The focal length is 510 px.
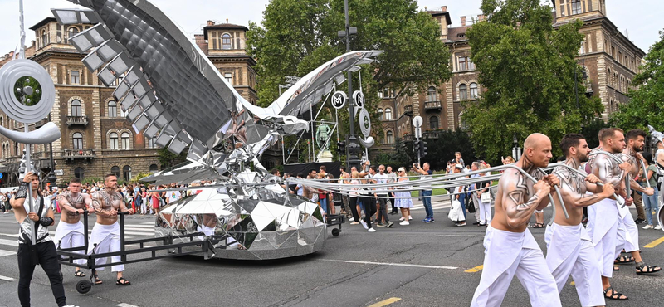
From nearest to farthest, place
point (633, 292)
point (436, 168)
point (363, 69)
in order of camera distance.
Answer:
point (633, 292) < point (363, 69) < point (436, 168)

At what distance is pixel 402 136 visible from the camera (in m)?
65.0

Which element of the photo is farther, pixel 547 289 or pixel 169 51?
pixel 169 51

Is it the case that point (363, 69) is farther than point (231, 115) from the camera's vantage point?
Yes

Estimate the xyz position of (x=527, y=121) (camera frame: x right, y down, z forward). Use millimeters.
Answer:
(14940, -2442, 39156)

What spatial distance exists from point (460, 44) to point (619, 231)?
60.2m

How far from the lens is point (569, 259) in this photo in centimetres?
471

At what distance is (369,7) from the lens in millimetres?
38375

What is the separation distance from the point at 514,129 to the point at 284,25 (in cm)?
1869

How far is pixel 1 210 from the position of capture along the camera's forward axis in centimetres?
4431

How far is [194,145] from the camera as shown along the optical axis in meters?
9.70

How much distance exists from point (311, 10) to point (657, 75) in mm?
28520

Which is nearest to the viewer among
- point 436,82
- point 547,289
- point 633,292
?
point 547,289

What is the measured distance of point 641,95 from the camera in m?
42.2

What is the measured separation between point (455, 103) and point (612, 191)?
60.8m

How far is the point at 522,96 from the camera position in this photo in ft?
129

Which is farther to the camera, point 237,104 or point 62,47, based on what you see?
point 62,47

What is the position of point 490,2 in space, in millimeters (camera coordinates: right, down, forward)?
(12828, -12225, 41344)

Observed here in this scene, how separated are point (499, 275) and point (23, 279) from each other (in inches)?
213

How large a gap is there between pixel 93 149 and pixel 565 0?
56339 millimetres

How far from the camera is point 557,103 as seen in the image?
127ft

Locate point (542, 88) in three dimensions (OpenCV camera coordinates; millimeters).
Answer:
(15992, -4952, 38938)

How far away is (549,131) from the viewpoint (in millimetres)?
38875
